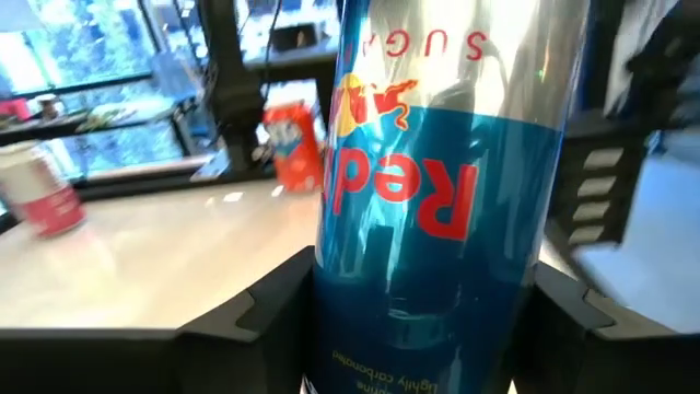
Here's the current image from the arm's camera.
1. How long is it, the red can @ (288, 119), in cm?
From one end to the other, the red can @ (288, 119) is roughly 11.8 cm.
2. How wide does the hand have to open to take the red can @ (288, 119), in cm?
The physical width of the red can @ (288, 119) comes out to 5.6 cm.
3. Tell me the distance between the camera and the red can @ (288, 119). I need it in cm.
Looking through the camera, the red can @ (288, 119) is about 45.2 cm away.
